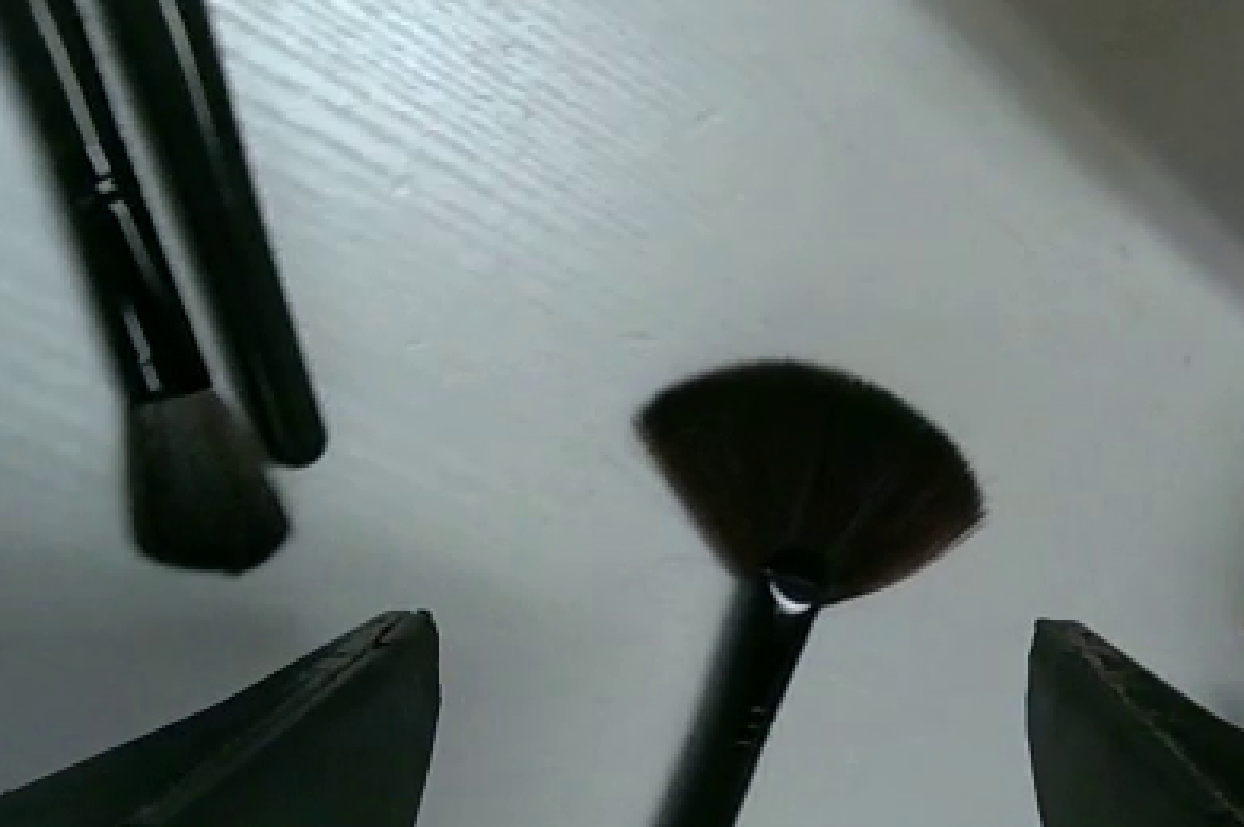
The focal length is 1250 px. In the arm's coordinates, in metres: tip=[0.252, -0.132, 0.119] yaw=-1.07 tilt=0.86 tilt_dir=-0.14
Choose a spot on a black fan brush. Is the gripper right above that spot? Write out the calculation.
Black fan brush: at (812, 478)
Where the gripper would land: (428, 487)
Gap right in the image ≈ 0.078 m
Gap up in the image ≈ -0.005 m
Image right, in the arm's axes = (cos(yaw), sin(yaw)) = (cos(-1.07), sin(-1.07)) = (0.480, -0.877)
Image up, in the arm's axes = (-sin(yaw), cos(yaw)) = (0.877, 0.480)
Move = gap right × image right + gap up × image up = 0.078 × (0.480, -0.877) + (-0.005) × (0.877, 0.480) = (0.033, -0.071) m
Target = tip + move = (0.252, -0.132) + (0.033, -0.071) = (0.285, -0.203) m
Distance to move = √(0.033² + (-0.071)²) = 0.078 m
Lined up (within 0.02 m)? 0.078 ≥ 0.02, so no
